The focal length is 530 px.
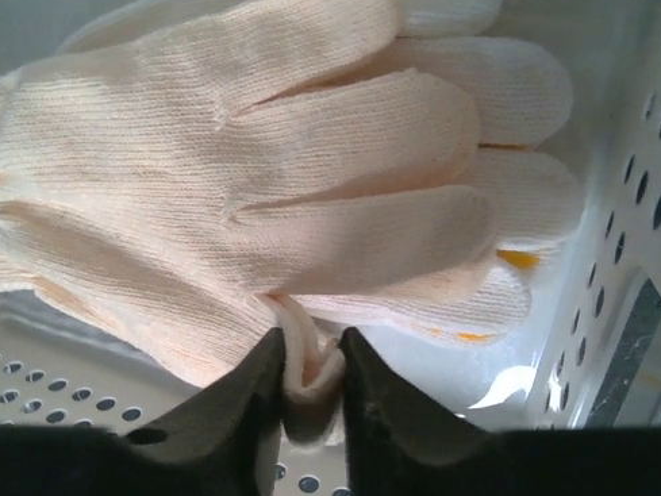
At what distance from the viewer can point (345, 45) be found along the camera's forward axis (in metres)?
0.13

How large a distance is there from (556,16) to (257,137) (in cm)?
8.3

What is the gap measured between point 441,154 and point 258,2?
0.06 m

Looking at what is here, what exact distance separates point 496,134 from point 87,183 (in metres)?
0.12

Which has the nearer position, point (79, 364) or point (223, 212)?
point (223, 212)

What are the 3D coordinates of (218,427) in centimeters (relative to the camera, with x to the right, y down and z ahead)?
(-1.6, 2.6, 7.5)

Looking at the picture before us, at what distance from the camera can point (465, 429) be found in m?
0.07

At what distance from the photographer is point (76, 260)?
0.569 ft

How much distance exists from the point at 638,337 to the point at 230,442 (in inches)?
3.15

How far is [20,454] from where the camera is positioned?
0.101 feet

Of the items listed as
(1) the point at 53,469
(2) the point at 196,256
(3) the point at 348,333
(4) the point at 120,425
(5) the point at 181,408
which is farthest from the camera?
(4) the point at 120,425

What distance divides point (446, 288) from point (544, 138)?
0.05 metres

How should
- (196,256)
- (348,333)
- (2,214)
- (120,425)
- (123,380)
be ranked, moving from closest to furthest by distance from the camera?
(348,333) < (196,256) < (2,214) < (120,425) < (123,380)

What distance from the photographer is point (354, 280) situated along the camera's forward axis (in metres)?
0.15

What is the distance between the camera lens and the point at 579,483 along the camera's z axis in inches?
1.19

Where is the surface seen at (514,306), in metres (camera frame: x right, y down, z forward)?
(0.055, 0.017, 0.157)

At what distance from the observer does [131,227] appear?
0.532ft

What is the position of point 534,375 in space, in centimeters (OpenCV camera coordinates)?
(7.1, 4.4, 18.2)

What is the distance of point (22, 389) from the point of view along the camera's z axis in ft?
0.81

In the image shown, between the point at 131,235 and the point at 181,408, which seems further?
the point at 131,235

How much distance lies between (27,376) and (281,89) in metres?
0.21

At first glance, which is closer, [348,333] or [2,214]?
[348,333]

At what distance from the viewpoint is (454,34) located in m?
0.14
